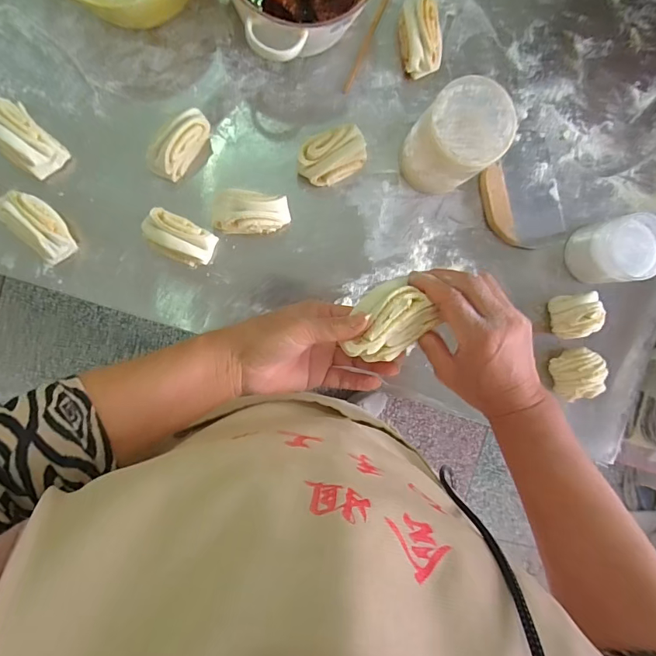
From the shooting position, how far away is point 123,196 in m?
0.555

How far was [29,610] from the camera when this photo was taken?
0.139 metres

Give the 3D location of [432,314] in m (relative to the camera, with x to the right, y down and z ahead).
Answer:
(0.091, -0.011, 0.391)

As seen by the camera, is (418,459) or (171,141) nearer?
(418,459)

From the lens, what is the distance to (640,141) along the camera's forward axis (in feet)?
2.132

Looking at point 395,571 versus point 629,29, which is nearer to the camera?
point 395,571

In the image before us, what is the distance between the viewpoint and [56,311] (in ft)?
4.144

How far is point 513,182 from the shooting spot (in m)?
0.619

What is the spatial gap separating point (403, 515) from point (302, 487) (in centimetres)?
5.6

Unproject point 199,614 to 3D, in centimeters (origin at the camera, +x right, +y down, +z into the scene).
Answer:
(-4.5, 10.0, 14.8)

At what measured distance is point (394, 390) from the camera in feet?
2.078

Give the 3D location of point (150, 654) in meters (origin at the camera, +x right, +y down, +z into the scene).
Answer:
(-0.058, 0.106, 0.136)

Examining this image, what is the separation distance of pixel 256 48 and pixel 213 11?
0.132 metres

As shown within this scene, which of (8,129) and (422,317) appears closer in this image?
(422,317)

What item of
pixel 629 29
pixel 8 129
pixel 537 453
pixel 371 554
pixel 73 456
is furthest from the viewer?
pixel 629 29

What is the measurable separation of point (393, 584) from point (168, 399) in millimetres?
232

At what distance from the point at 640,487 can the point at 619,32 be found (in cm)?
143.7

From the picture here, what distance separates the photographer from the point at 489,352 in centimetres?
36.0

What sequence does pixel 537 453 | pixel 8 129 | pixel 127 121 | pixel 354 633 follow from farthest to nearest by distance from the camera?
pixel 127 121 → pixel 8 129 → pixel 537 453 → pixel 354 633

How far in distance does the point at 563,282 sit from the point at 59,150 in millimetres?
698

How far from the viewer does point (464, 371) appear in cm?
38.2

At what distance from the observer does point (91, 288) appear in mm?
558

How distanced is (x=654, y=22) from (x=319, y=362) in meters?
0.695
